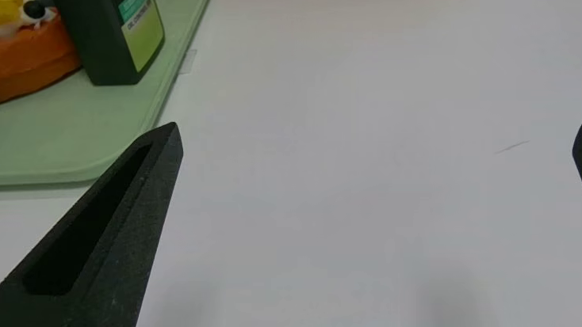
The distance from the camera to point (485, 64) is 316 millimeters.
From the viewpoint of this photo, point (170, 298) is 220 millimeters away.
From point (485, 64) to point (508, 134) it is 69 millimeters.
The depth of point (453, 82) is 306 millimeters.
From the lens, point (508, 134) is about 266 millimeters away.
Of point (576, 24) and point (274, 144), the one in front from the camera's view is point (274, 144).
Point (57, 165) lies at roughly 291 millimeters from the camera.
